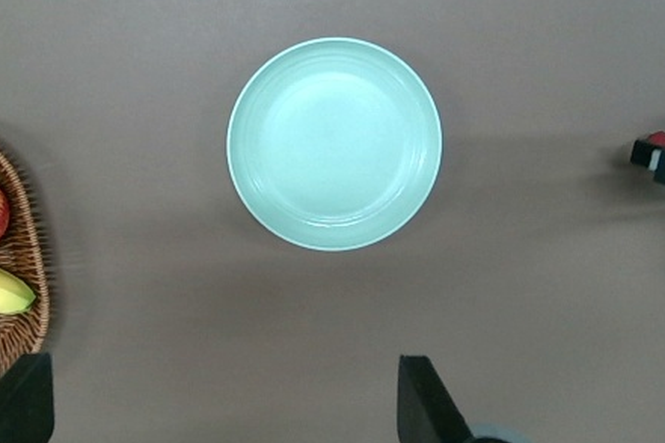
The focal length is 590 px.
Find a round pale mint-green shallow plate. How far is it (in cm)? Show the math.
Pixel: (335, 124)
Endpoints: (258, 220), (411, 68)
Span in pixels = sqrt((411 - 258)^2 + (220 - 68)^2) = 216 px
True span ≈ 19.8 cm
Distance = focal length * true span / span in pixels = 590 * 19.8 / 216 = 54.1 cm
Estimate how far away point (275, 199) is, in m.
0.559
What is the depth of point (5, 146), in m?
0.568
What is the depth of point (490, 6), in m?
0.543
